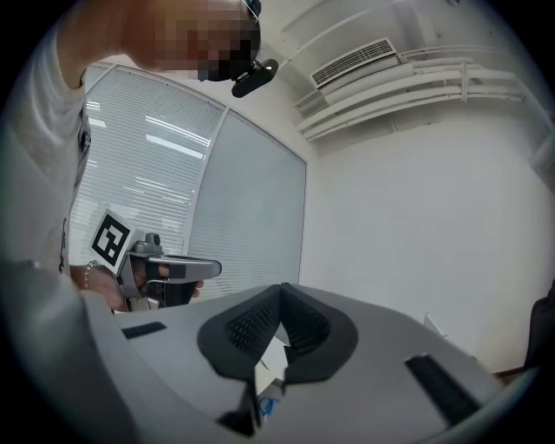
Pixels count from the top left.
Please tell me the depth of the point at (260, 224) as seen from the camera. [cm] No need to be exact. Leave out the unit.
104

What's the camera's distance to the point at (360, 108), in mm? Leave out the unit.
948

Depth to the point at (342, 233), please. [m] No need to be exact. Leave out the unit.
1.28

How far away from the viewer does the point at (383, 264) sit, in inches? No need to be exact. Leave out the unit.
36

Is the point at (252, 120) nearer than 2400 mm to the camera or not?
yes

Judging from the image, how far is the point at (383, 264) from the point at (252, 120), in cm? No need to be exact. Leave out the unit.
169

